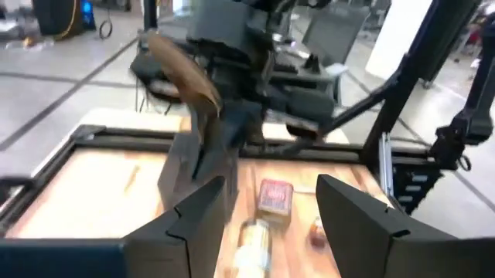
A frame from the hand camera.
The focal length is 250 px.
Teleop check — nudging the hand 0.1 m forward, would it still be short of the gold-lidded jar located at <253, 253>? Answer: yes
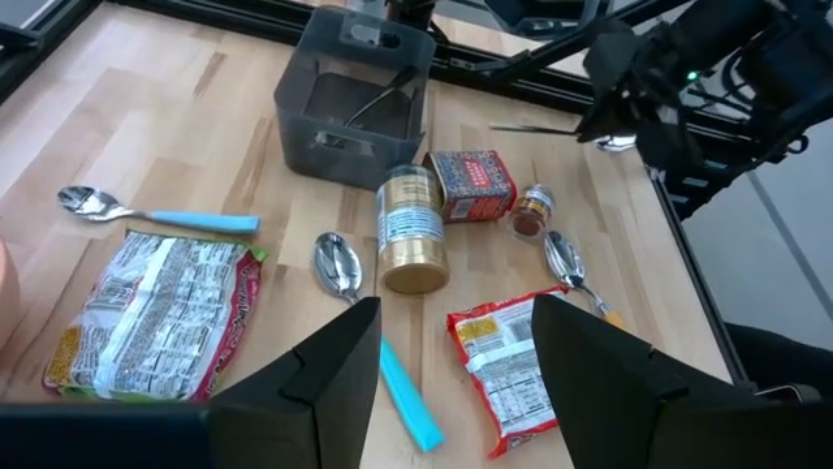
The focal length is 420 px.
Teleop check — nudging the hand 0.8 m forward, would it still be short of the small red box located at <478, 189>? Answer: no
